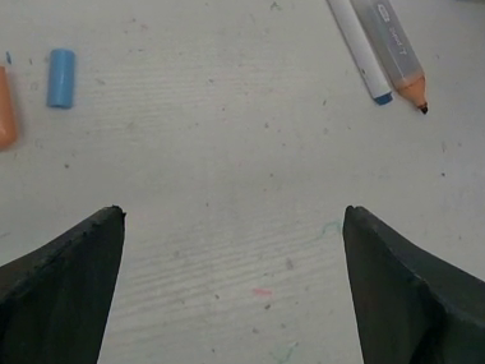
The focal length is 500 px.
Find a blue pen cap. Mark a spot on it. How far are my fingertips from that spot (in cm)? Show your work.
Where the fingertips would meet: pixel (235, 214), depth ≈ 14.8 cm
Blue pen cap: pixel (64, 60), depth ≈ 26.2 cm
Ahead = object depth - fingertip depth = 26.2 - 14.8 = 11.4 cm
Right of the fingertips ≈ -9.7 cm
Down from the fingertips ≈ -6.2 cm
Straight-line distance = √(ahead² + right² + down²) = √(11.4² + (-9.7)² + (-6.2)²) = 16.2 cm
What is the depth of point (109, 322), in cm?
26.9
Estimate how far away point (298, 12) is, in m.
0.323
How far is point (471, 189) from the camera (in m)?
0.367
